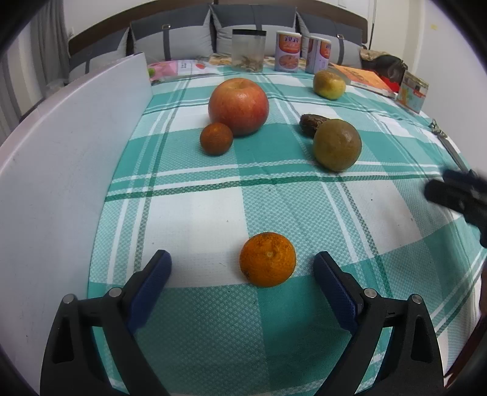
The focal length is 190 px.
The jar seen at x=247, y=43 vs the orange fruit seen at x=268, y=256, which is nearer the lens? the orange fruit
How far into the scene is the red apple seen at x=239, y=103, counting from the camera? 16 cm
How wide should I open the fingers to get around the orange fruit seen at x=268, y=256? 3 cm
